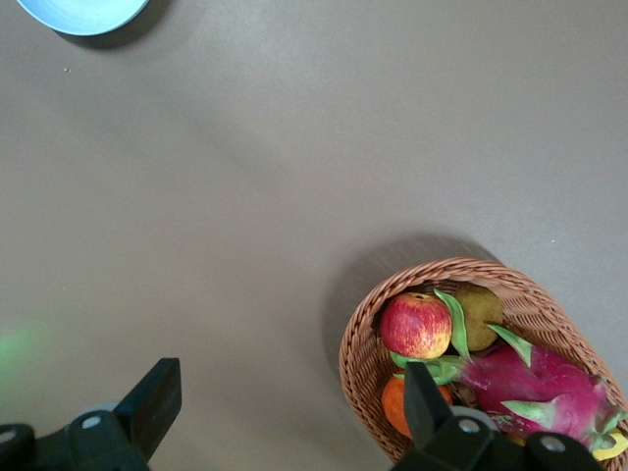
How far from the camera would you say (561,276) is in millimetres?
434

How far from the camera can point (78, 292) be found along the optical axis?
514 millimetres

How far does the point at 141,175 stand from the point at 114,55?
0.140 m

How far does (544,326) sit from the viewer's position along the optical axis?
1.294 ft

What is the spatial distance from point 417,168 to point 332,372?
27.8 centimetres

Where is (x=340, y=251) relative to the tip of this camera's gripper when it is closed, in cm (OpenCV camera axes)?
(3.8, -4.8, 29.6)

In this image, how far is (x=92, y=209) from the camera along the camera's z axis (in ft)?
1.595

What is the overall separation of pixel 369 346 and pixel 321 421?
0.141m

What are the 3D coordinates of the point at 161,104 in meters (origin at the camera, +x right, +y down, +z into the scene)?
(-0.184, -0.161, 0.448)

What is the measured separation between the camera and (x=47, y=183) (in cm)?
48.6

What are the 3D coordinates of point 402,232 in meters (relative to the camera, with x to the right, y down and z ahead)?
(0.100, -0.010, 0.446)

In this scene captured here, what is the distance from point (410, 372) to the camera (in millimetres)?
140

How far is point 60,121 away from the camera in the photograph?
1.530 feet

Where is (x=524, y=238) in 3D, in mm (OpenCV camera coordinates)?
(236, -1, 431)

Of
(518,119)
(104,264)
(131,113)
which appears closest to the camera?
(518,119)

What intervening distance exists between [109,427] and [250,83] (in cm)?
40.2

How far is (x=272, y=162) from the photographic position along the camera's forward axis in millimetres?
447

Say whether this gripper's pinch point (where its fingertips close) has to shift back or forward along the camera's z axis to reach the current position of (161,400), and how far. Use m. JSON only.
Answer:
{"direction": "back", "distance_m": 0.033}

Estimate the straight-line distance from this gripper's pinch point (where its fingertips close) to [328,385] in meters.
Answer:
0.360

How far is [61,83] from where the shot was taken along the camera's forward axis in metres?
0.456

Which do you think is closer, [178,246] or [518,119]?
[518,119]

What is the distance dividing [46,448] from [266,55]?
416 mm

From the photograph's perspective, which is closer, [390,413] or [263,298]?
[390,413]

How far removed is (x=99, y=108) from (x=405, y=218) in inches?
15.39

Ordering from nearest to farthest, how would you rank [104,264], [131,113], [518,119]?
[518,119] < [131,113] < [104,264]

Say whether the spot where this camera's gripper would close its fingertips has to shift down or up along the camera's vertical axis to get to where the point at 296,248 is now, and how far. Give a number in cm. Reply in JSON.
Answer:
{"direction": "up", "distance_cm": 5.2}
